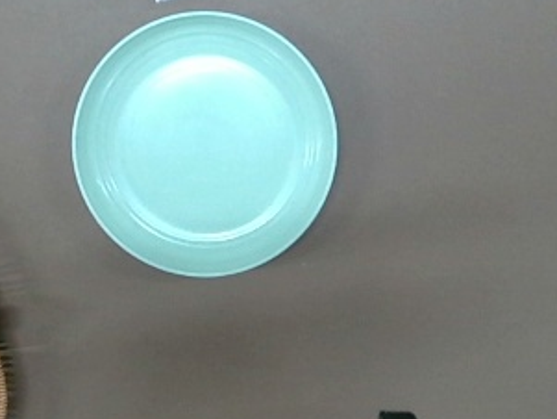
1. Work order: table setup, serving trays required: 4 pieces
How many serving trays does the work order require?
4 pieces
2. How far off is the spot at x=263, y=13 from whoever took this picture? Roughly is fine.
54 cm
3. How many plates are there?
Just one.
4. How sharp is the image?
It is a little soft and lacks fine detail.
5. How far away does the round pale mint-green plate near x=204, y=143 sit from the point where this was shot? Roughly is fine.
54 cm
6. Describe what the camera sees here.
A round, pale mint-green plate sits empty on a plain grey-brown surface. Part of a brown, woven-looking object shows at the lower left edge, and a small black thing pokes in at the bottom. The rest of the surface is mostly bare.
